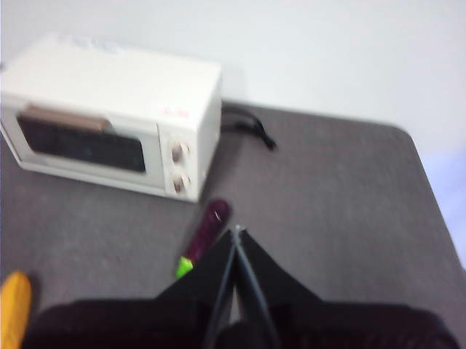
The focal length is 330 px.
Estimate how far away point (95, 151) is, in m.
0.592
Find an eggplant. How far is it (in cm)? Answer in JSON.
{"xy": [204, 234], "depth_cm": 57.6}
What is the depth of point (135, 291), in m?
0.529
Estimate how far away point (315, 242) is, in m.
0.634
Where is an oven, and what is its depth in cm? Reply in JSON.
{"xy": [112, 120], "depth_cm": 52.7}
